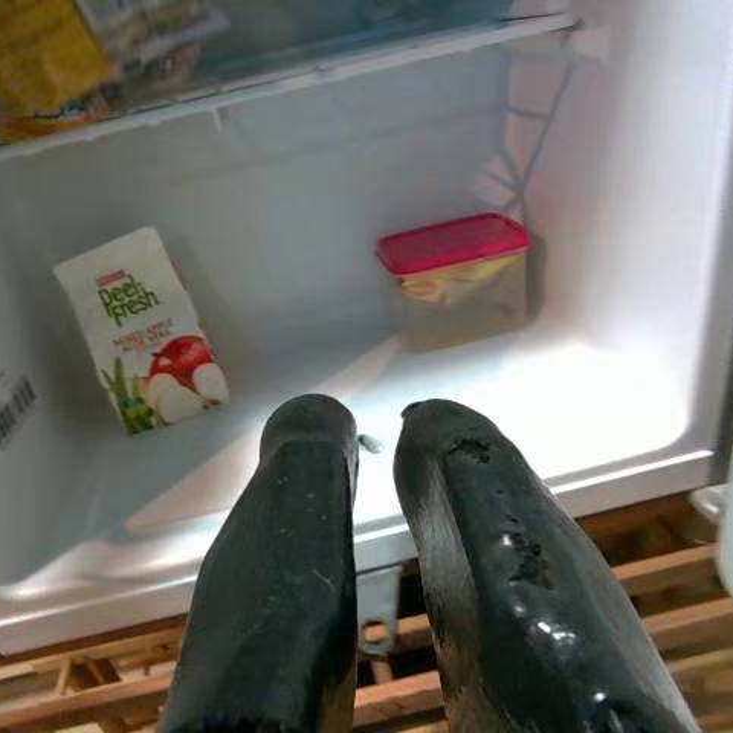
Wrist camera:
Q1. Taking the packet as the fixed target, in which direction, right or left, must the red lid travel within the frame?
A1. left

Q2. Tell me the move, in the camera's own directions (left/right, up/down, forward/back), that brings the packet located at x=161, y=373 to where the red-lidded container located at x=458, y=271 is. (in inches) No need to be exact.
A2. right 8, up 3, forward 0

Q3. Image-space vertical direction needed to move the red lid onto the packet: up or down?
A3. down

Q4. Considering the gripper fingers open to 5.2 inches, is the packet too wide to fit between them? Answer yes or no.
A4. No

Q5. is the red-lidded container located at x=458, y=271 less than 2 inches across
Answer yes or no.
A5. No

